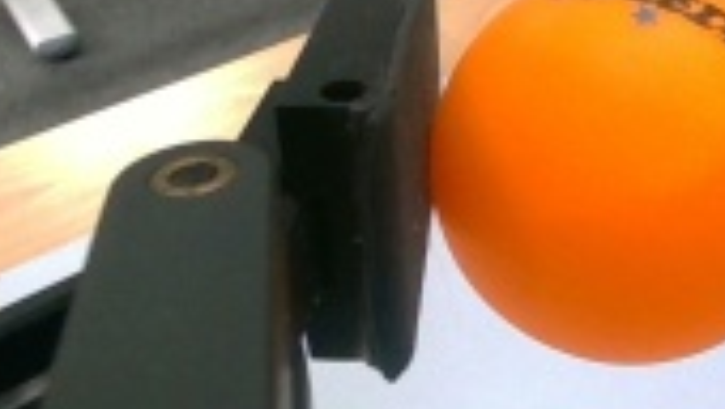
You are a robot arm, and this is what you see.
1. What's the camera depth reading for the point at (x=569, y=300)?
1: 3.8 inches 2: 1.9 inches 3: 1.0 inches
1: 3.8 inches
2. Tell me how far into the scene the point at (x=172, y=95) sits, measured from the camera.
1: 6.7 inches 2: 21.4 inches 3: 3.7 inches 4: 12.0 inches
2: 21.4 inches
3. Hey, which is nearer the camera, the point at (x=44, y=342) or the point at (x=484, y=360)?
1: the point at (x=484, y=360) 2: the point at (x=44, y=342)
2: the point at (x=44, y=342)
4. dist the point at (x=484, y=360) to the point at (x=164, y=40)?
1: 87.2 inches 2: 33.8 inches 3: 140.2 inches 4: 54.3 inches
4: 54.3 inches
